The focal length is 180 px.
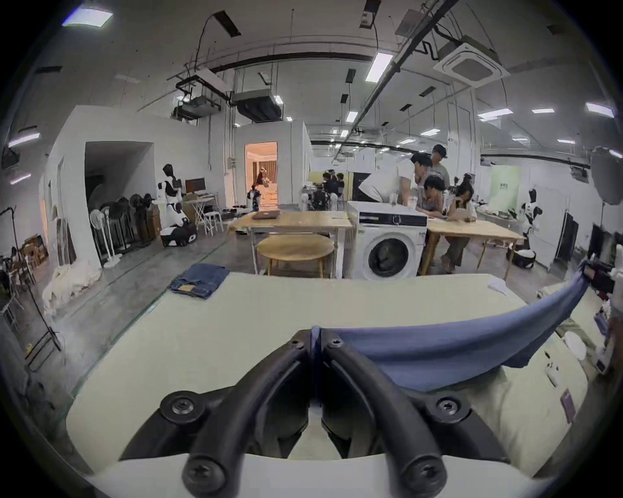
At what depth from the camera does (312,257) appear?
150.6 centimetres

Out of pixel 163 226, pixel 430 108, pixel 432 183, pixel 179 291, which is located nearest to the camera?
pixel 179 291

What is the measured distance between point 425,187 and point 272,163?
17.298 feet

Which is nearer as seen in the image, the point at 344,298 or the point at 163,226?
the point at 344,298

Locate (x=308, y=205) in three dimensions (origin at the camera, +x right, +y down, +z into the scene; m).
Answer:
(-0.045, -0.653, 2.655)

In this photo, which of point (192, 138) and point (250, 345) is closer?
point (250, 345)

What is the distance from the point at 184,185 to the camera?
4092 mm

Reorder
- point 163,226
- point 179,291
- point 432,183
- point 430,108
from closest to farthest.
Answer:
point 179,291 → point 432,183 → point 163,226 → point 430,108

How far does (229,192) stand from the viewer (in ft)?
17.767

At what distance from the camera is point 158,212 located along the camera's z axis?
131.47 inches

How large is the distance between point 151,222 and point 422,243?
492.6cm

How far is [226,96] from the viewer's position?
11.775ft

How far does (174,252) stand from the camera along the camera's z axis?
2.634 meters

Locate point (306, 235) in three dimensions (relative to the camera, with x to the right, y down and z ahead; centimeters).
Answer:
(-6.0, -16.4, 209.3)

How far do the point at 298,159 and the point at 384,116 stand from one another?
538.7 cm

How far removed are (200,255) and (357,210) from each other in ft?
8.059

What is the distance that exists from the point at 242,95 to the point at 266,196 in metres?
3.445

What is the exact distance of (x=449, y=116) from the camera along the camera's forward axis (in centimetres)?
410.1

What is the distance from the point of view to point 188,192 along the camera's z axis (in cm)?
396.8

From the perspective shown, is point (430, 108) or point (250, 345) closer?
point (250, 345)

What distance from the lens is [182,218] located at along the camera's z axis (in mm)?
2846

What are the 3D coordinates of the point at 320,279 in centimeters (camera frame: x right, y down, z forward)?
(4.2, 15.2, 93.2)

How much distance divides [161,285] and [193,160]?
13.958 ft
